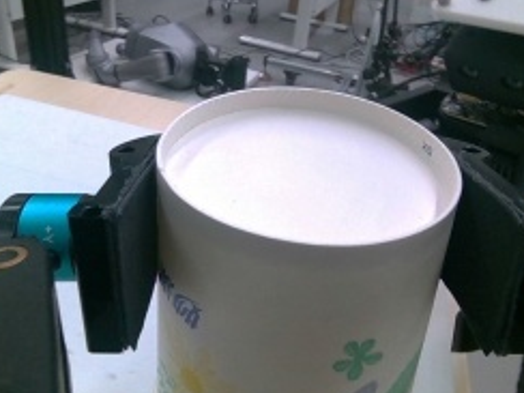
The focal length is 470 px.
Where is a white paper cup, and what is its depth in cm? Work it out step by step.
Location: (310, 181)
Edge pixels: (161, 254), (442, 257)
Span in the image = √((442 - 161)² + (257 - 254)²) = 281 px
Real span ≈ 4.8 cm
Distance from the camera = focal length · real span / span in the image = 470 · 4.8 / 281 = 8.0 cm
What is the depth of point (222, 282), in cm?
7.2
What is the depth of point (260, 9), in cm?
350.2
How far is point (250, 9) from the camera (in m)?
3.355
